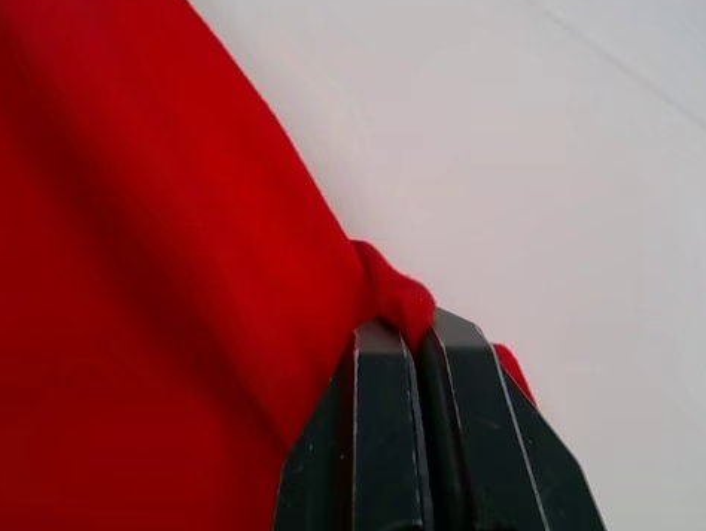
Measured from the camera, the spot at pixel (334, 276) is 0.10 metres away.
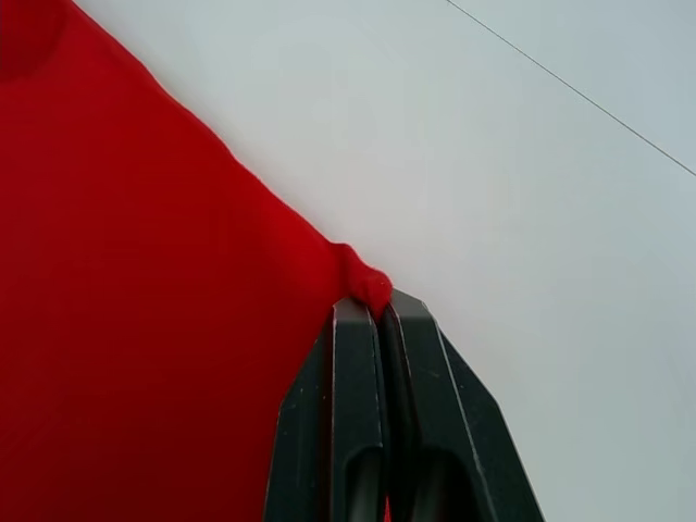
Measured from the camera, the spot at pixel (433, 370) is 0.06 metres away.
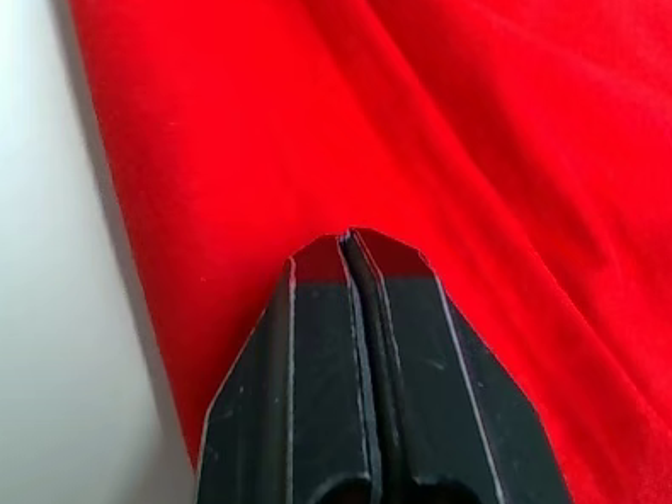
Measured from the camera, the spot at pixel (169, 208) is 0.10 metres away.
